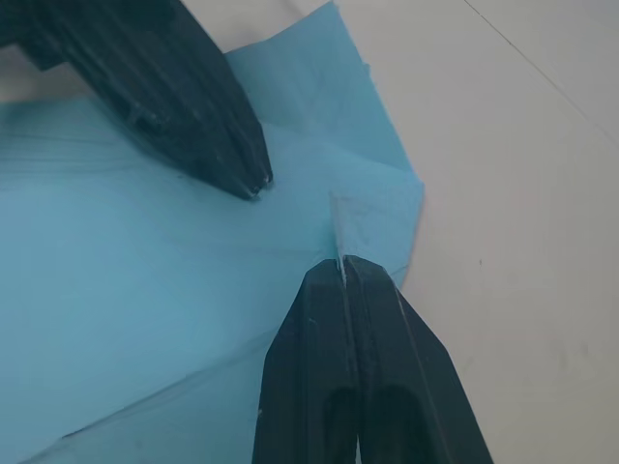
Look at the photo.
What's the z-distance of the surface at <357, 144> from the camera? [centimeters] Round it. 13
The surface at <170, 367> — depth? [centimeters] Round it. 8
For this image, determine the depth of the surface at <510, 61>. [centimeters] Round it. 19
